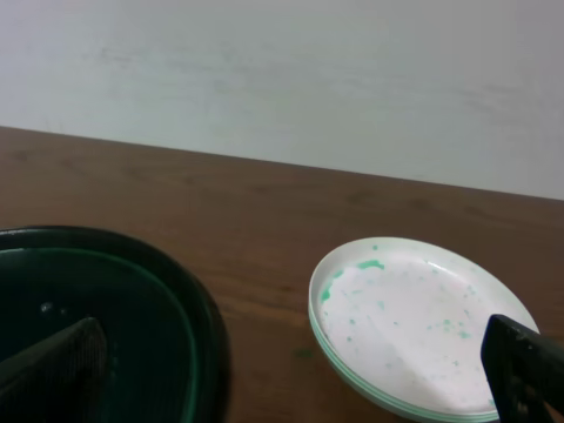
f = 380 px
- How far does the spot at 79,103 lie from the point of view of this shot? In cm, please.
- I'd estimate 64.4 centimeters.
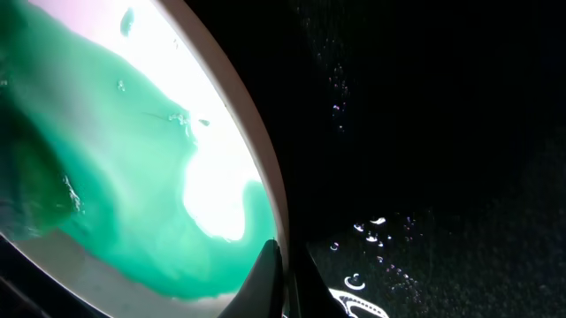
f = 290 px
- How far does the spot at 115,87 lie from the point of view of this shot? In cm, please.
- I'd estimate 10.3 centimeters.
